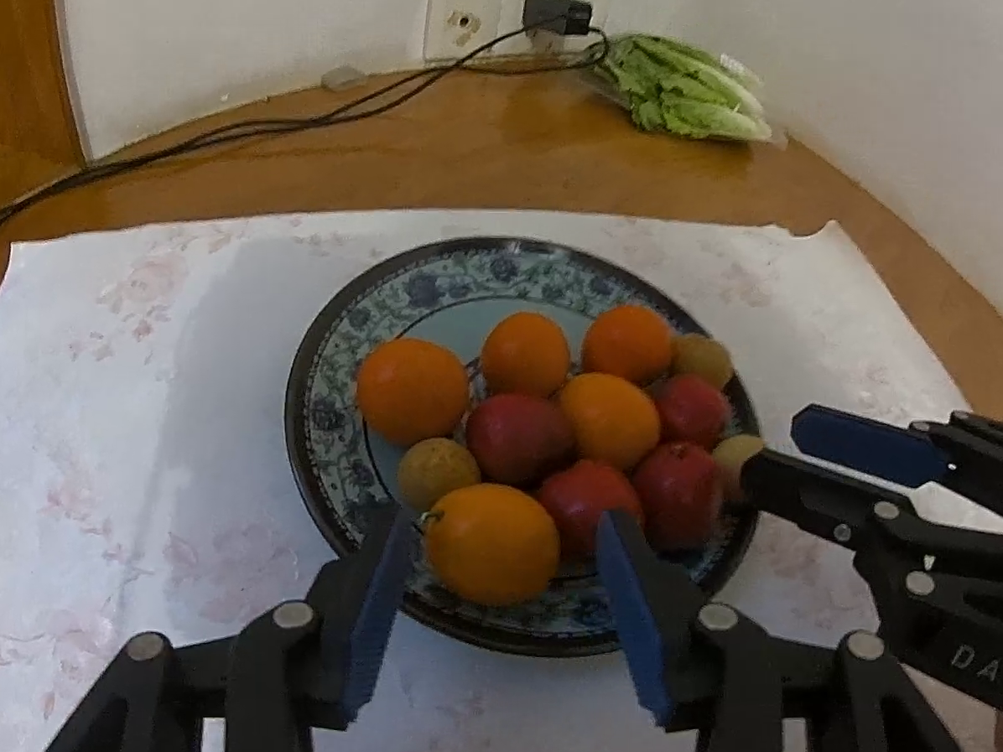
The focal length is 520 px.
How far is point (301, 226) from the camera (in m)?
0.252
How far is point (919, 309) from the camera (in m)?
0.342
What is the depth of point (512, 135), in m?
0.366
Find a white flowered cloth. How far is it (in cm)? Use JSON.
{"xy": [104, 487], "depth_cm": 14.2}
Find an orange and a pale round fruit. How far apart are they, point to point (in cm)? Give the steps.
Orange: at (412, 389), depth ~ 15.1 cm
Pale round fruit: at (435, 469), depth ~ 14.6 cm
Gap across the image ~ 2.4 cm
Depth gap = 15.1 - 14.6 = 0.5 cm
Straight-line distance = sqrt(gap across the image**2 + depth gap**2) = sqrt(2.4**2 + 0.5**2) = 2.5 cm
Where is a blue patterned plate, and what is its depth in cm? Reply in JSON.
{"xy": [449, 291], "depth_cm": 21.7}
